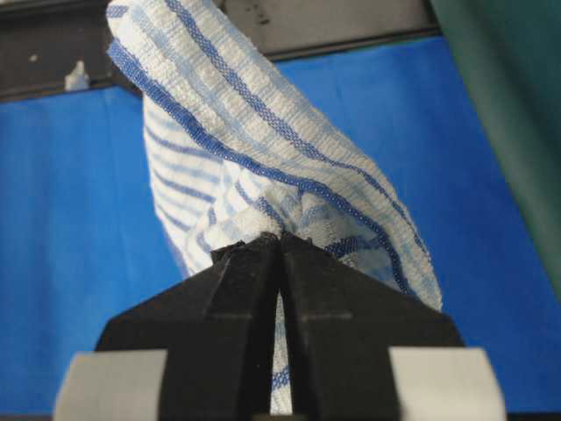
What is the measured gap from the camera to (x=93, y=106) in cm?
64.7

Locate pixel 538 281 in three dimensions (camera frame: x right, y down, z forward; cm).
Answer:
(25.7, 6.2, 55.8)

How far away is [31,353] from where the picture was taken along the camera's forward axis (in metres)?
0.520

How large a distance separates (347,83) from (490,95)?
0.159 m

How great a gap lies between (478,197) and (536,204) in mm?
57

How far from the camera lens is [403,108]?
652 millimetres

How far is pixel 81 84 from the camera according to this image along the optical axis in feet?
2.144

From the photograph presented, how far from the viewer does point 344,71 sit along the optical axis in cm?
67.3

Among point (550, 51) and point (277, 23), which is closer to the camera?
point (550, 51)

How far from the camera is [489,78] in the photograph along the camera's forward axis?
631mm

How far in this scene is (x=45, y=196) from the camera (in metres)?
0.593

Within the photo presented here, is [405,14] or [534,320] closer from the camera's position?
[534,320]

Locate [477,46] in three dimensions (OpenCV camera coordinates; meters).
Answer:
(0.228, -0.197, 0.648)

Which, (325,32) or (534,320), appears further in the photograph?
(325,32)

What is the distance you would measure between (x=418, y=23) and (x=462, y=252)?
1.012 feet

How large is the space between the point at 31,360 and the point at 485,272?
1.440 feet

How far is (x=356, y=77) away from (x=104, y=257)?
35.0cm

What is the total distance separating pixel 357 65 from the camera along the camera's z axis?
2.224 ft

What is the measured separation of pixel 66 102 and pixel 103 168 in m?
0.105

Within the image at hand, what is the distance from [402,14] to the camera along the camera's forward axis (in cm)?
71.5

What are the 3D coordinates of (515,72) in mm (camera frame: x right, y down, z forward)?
(251, -154, 597)
